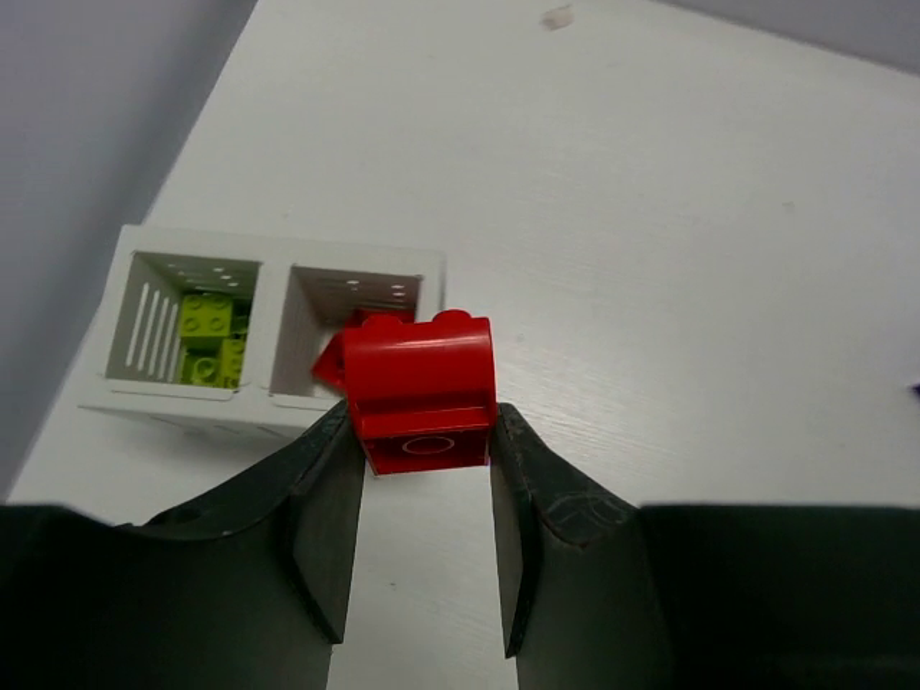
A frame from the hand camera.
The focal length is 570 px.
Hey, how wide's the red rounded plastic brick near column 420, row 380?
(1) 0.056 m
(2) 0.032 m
2
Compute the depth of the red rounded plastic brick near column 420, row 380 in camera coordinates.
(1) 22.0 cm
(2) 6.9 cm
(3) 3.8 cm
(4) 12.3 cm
4
